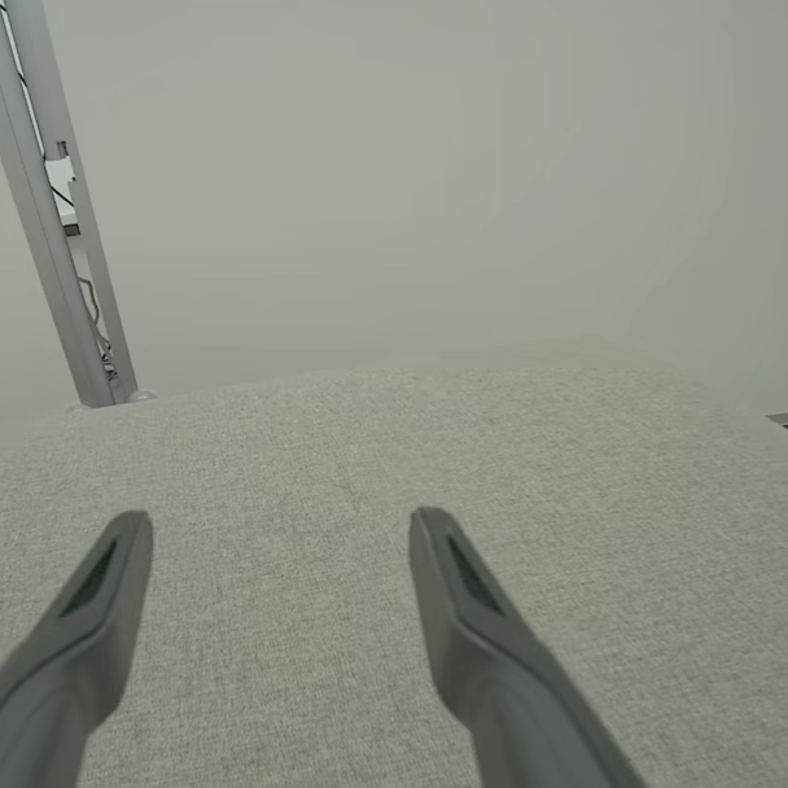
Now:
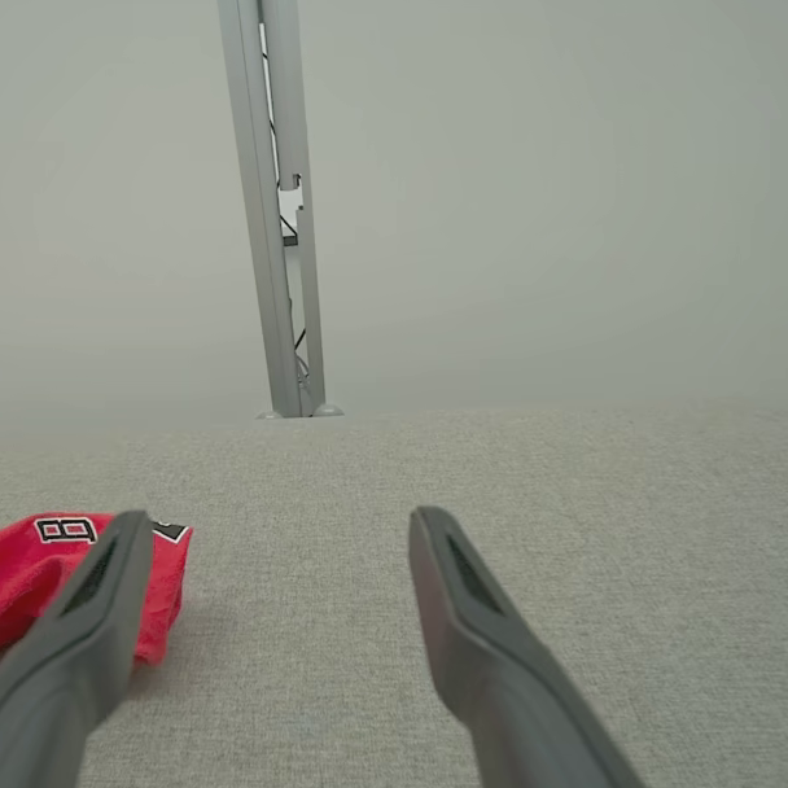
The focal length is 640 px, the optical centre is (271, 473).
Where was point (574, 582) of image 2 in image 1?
[341, 560]
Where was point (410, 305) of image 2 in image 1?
[209, 276]
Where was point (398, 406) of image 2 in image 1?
[215, 384]
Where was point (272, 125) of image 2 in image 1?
[23, 80]
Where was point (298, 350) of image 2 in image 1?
[97, 326]
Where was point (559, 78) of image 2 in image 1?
[323, 26]
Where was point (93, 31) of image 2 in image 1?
out of view
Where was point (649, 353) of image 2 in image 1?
[449, 306]
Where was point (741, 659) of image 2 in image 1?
hidden
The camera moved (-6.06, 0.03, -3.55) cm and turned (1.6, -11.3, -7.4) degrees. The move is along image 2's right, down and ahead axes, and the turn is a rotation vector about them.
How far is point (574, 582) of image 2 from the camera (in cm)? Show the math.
In image 1: (341, 560)
Lens distortion: small
Without the rotation = (341, 560) rotated by (-1.6, 11.3, 7.4) degrees = (460, 599)
Disparity in x = 460 - 574 = -114 px
Pixels from centre = 460 - 271 = 189 px
Depth = (focal length × move right - pixels from centre × move ahead) / disparity = (640 × (-6.06) - 189 × (-3.55)) / (-114) = (-3878.4 - (-670.95)) / (-114) = -3207.45 / (-114) = 28.1 cm
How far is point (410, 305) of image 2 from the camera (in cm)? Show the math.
In image 1: (209, 276)
Lens distortion: small
Without the rotation = (209, 276) rotated by (-1.6, 11.3, 7.4) degrees = (360, 296)
Disparity in x = 360 - 410 = -50 px
Pixels from centre = 360 - 271 = 89 px
Depth = (focal length × move right - pixels from centre × move ahead) / disparity = (640 × (-6.06) - 89 × (-3.55)) / (-50) = (-3878.4 - (-315.95)) / (-50) = -3562.45 / (-50) = 71.2 cm
